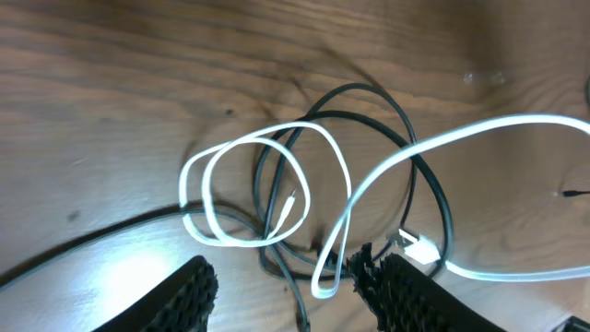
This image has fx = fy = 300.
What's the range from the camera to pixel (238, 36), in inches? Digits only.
8.3

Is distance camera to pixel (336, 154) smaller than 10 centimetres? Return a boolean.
False

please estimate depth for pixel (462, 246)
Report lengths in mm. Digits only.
399

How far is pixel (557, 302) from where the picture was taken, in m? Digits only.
0.604

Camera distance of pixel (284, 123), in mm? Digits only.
238

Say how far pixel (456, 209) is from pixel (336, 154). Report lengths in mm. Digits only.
209

